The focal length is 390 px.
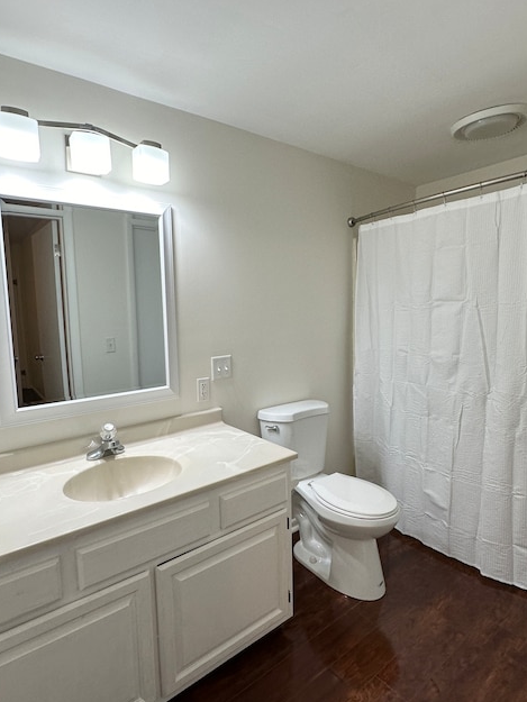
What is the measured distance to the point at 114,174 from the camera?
153 centimetres

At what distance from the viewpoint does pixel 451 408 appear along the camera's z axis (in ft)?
6.83

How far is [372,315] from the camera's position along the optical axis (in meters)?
2.43

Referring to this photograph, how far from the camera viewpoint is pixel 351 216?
252 cm

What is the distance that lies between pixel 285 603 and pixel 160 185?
183 cm

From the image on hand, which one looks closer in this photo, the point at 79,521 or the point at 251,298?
the point at 79,521

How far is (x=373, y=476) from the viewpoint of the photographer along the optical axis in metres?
2.51

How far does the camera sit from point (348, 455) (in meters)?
2.67

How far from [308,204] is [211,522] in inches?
69.6

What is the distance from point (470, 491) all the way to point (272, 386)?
112 cm

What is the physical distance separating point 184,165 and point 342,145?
37.1 inches

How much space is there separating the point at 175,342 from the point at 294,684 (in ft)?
4.57

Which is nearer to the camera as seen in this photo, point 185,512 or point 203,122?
point 185,512

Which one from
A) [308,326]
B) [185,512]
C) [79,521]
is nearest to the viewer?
[79,521]

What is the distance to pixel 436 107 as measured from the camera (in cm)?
181

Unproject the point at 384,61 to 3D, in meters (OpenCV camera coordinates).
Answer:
(0.44, -1.06, 1.45)

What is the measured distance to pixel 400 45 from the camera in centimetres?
137

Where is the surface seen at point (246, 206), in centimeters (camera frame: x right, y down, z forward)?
(-9, -74, 197)

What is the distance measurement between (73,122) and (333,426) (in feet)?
6.90

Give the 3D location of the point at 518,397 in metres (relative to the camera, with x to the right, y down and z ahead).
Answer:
(1.14, 0.21, 1.85)

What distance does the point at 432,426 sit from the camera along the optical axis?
2165 mm

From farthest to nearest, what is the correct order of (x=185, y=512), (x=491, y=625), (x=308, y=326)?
(x=308, y=326)
(x=491, y=625)
(x=185, y=512)

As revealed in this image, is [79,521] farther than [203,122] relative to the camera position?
No
